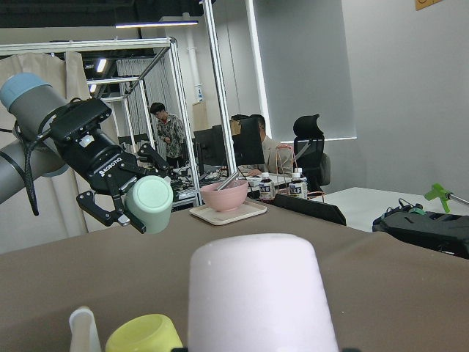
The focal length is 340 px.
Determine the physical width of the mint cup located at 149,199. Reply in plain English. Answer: The real width of the mint cup located at 149,199 is roughly 6.4 cm.
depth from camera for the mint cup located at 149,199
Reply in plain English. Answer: The mint cup located at 149,199 has a depth from the camera of 48.7 cm.
